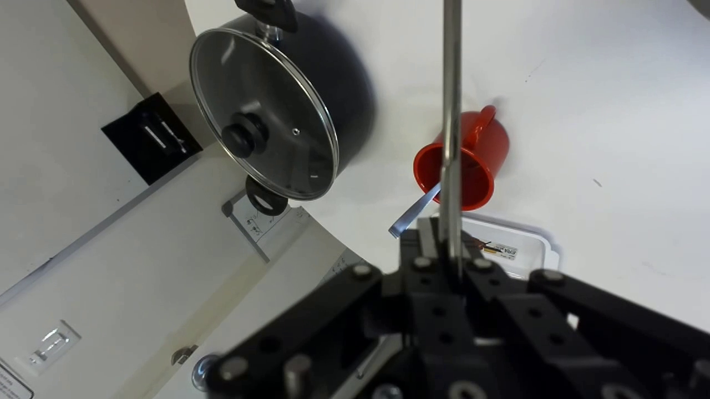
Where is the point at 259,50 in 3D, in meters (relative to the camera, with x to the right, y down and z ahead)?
(-0.100, -0.158, 0.430)

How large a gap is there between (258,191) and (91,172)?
0.75 m

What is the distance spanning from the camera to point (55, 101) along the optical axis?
3.578ft

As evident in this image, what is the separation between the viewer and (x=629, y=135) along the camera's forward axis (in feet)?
1.28

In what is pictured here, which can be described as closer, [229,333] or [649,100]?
[649,100]

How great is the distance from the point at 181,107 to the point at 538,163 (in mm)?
1177

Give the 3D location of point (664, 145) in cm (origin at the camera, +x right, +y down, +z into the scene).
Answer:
(28.9, -5.0, 38.0)

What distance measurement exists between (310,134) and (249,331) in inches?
36.17

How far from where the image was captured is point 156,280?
1.21m

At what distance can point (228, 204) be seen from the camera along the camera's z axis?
1.39 metres

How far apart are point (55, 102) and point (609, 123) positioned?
1270mm

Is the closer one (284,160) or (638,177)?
(638,177)

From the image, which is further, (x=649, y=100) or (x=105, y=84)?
(x=105, y=84)

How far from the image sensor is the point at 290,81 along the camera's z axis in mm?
425

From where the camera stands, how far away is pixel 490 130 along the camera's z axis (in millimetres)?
437

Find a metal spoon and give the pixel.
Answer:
(415, 211)

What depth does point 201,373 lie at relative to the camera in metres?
1.08

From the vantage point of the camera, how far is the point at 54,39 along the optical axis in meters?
1.11
